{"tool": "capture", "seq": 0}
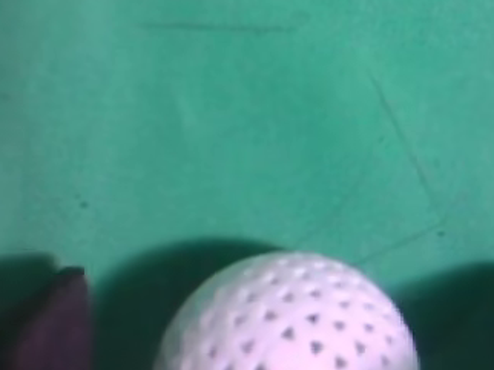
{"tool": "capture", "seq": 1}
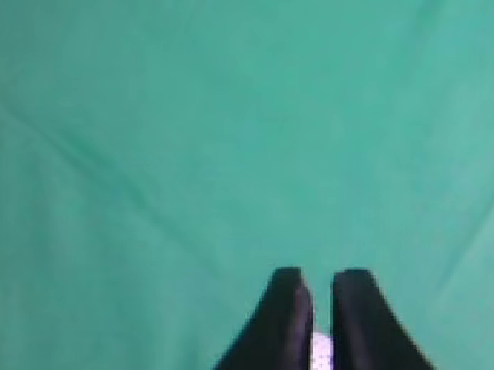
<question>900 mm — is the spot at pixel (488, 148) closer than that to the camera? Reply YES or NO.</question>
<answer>YES.</answer>
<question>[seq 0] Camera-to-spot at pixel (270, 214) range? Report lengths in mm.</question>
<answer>139</answer>
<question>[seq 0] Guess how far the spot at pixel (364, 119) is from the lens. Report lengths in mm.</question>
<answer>132</answer>
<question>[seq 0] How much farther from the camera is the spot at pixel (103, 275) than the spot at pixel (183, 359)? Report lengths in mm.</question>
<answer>32</answer>
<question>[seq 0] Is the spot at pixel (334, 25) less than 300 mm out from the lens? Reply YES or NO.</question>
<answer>YES.</answer>
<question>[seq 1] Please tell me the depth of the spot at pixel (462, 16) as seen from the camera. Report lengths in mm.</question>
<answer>392</answer>
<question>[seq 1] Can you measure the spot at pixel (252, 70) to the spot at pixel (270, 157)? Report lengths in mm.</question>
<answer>49</answer>
